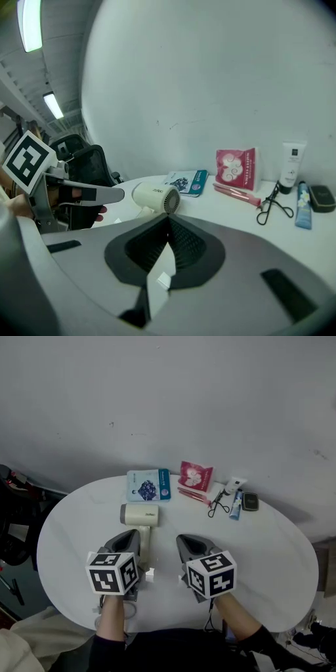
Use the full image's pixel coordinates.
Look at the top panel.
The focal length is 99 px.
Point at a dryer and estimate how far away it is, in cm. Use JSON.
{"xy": [153, 196], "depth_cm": 20.3}
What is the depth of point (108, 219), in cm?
27.1
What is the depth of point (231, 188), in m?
0.217
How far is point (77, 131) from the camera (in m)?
2.905
